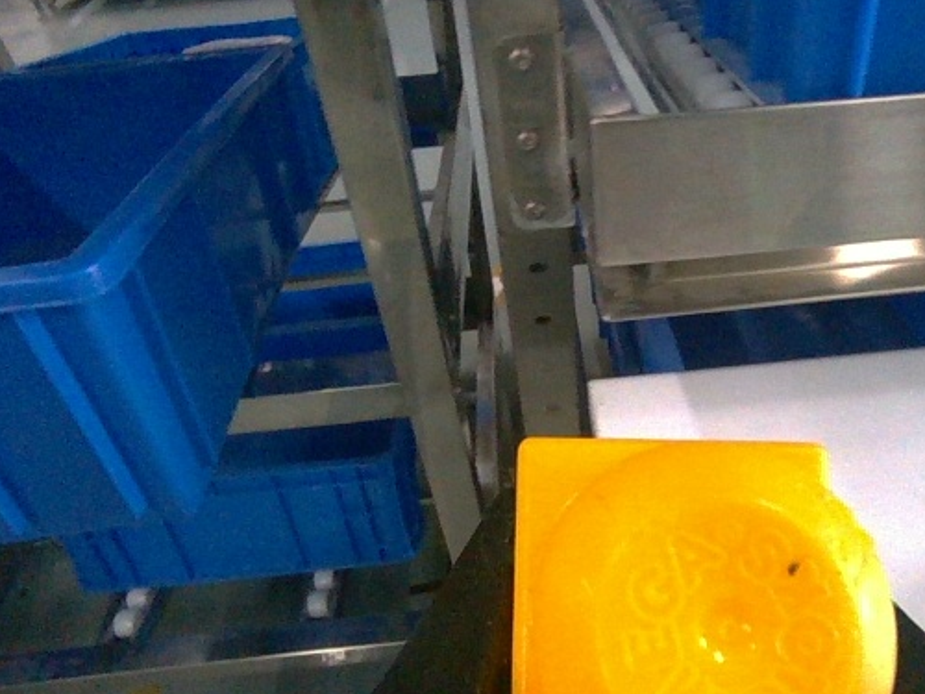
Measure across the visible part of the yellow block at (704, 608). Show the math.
Actual span ≈ 3.3 cm
Opposite edges: (517, 608), (892, 608)
Apparent span = 892 − 517 = 375 px
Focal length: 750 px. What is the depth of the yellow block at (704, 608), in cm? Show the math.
Distance = focal length × actual span ÷ apparent span = 750 × 3.3 ÷ 375 = 6.6 cm
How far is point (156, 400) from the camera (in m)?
0.386
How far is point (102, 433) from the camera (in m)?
0.388
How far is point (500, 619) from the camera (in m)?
0.068
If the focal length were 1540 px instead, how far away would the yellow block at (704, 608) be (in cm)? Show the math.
Distance = focal length × actual span ÷ apparent span = 1540 × 3.3 ÷ 375 = 13.6 cm
